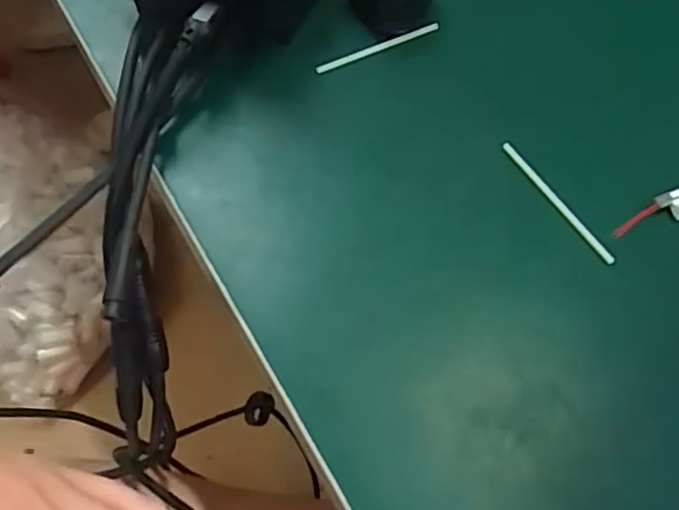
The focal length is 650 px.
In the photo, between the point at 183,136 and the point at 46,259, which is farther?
the point at 46,259

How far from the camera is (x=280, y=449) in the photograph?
60.5 cm

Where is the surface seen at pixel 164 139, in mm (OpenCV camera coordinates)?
(-67, -44, 250)

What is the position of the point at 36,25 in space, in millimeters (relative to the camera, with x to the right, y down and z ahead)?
(-633, -479, 1379)

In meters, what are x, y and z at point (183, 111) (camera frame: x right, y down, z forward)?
(-0.060, -0.056, 0.254)

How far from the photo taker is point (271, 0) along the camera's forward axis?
0.264 m

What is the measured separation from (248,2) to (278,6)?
1.3cm

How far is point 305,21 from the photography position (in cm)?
28.6

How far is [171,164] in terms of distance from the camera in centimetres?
24.8

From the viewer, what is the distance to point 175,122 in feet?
0.828

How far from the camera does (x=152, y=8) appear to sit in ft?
0.888

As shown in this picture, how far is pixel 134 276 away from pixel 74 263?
676 mm

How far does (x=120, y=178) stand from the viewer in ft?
0.759

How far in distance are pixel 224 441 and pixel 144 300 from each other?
14.71 inches

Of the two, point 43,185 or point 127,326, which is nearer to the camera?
point 127,326

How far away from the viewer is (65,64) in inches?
50.19

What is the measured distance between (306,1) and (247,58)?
4.3cm

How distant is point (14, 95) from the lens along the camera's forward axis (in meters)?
0.962

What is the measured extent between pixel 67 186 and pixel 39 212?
0.058 metres

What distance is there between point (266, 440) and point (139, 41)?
0.419m
